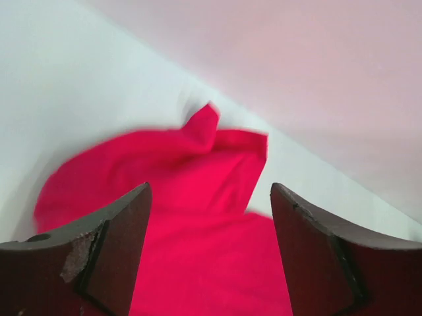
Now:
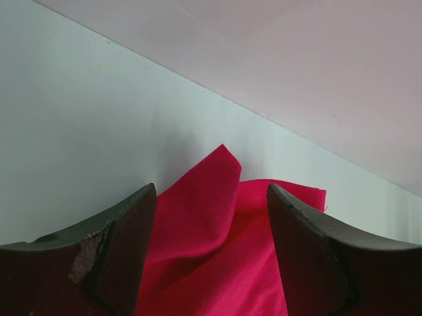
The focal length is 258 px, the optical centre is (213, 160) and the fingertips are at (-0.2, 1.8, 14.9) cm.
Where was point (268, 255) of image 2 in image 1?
[236, 162]
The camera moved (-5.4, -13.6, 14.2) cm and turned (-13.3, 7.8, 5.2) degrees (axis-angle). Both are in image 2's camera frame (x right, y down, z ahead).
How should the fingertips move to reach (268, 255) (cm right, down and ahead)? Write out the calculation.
Match in image 1: (236, 162)
Lens distortion: small
Corrected for the turn = (236, 162) rotated by (13.3, -7.8, -5.2) degrees = (198, 101)
Shift in y = 101 - 255 = -154 px
Pixels from centre = 101 - 160 = -59 px
Depth = (focal length × move down - pixels from centre × move ahead) / shift = (258 × (-13.6) - (-59) × 14.2) / (-154) = (-3508.8 - (-837.8)) / (-154) = -2671 / (-154) = 17.3 cm
Right of the camera = (x - centre x) × depth / focal length = (268 - 213) × 17.3 / 258 = 3.7 cm
Down from the camera = (y - centre y) × depth / focal length = (255 - 160) × 17.3 / 258 = 6.4 cm
Offset = (right, down, depth) - fingertips = (3.7, 6.4, 17.3) - (-0.2, 1.8, 14.9) = (3.9, 4.6, 2.4) cm
Between the fingers? no
